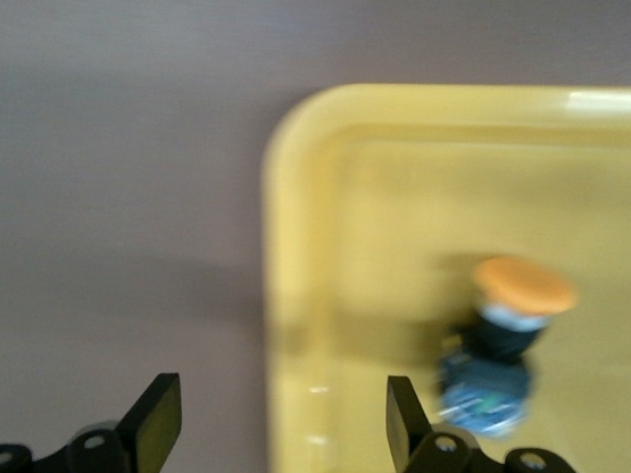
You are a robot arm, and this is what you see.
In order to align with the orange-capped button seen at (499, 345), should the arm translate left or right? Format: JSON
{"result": "right"}
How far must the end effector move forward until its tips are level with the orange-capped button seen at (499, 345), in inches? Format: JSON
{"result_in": 1.0}
